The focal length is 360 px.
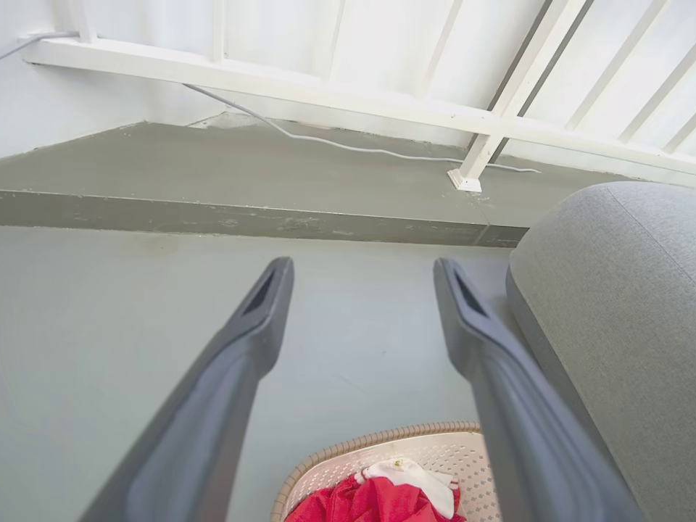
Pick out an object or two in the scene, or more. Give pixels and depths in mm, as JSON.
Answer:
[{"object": "white railing", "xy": [483, 123], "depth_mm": 743}]

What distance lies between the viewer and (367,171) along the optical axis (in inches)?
32.03

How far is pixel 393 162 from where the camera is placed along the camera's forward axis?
34.30 inches

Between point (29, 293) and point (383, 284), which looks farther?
point (383, 284)

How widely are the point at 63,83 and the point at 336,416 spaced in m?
0.69

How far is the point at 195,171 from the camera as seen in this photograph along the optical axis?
660 mm

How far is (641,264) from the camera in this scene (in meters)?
0.44

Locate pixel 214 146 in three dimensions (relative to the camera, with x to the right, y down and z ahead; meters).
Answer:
(-0.278, -0.240, 0.729)

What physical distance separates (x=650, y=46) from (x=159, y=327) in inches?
46.72

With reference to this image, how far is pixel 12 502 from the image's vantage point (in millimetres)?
359

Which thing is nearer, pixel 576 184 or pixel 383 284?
pixel 383 284

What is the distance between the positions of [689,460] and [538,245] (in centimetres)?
33.6

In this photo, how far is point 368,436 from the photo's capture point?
1.226 feet

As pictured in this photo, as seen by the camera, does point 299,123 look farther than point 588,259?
Yes

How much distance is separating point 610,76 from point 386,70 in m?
0.49

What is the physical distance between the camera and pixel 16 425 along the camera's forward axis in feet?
1.32

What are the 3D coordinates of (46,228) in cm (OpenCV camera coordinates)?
(-51.0, -5.4, 58.1)

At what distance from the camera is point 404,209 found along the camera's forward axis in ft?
2.47
